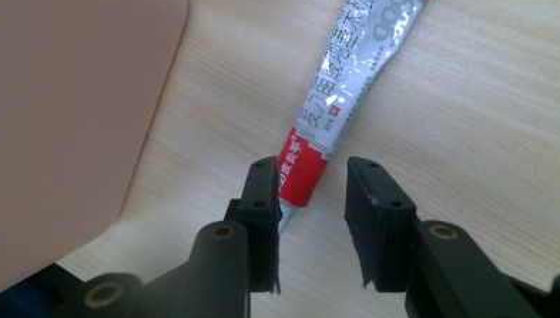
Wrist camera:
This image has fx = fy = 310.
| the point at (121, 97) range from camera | 126 millimetres |
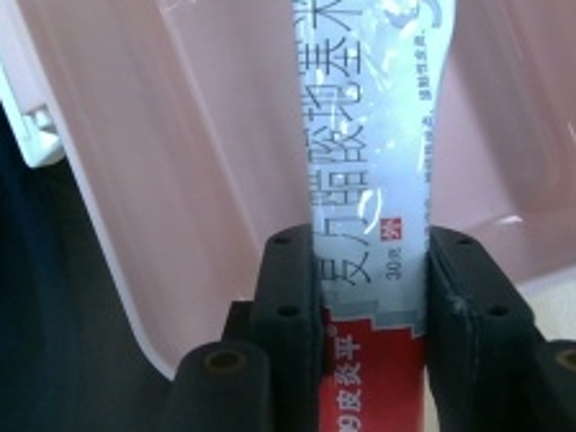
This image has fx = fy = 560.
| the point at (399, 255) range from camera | 90 millimetres |
